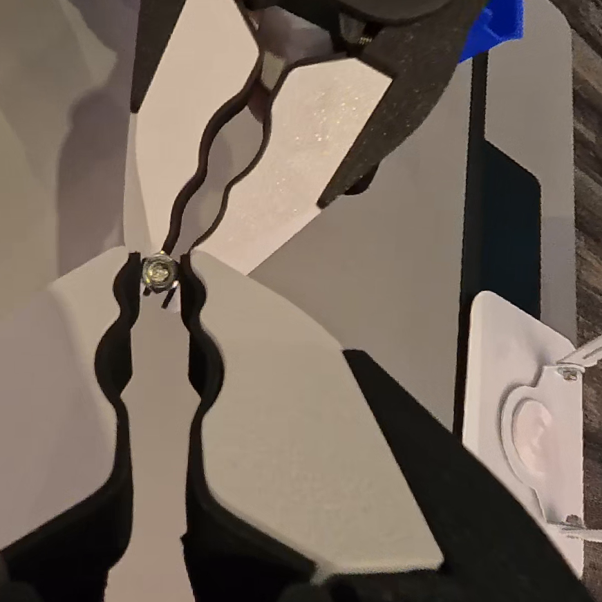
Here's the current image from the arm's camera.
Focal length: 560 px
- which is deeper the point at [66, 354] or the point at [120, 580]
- the point at [120, 580]
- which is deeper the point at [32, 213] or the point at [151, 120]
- the point at [32, 213]
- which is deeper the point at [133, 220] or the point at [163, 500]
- the point at [163, 500]
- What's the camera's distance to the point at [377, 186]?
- approximately 48.8 centimetres
